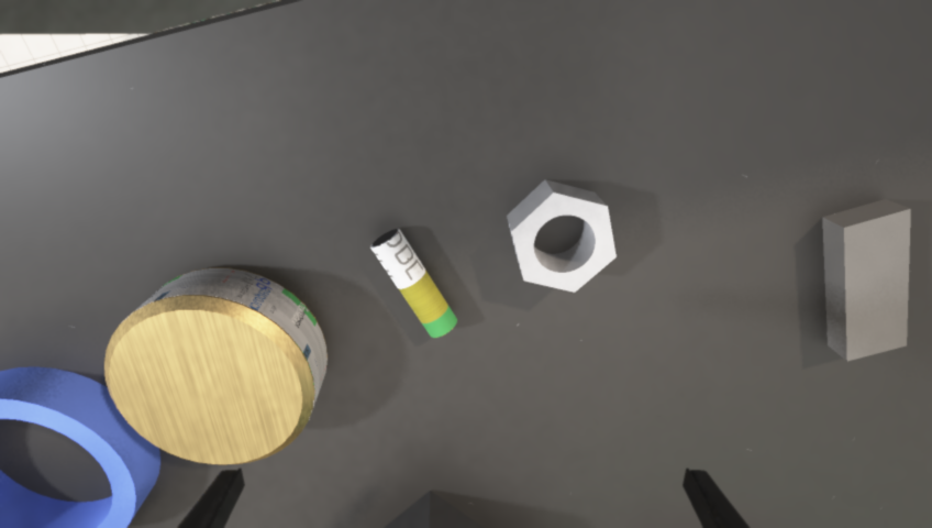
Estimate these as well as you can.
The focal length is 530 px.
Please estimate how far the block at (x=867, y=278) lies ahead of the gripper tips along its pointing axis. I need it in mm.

112 mm.

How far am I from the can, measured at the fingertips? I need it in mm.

132 mm.

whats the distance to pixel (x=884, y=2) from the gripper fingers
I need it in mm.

229 mm.

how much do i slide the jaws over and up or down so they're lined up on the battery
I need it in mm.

Left: 21 mm, up: 1 mm.

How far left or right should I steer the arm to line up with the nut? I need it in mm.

Right: 47 mm.

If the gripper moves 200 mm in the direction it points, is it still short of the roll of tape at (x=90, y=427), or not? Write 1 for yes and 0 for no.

0

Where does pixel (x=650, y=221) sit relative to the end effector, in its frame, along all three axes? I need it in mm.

Right: 81 mm, up: 23 mm, forward: 123 mm.

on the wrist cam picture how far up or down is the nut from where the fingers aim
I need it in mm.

Up: 10 mm.

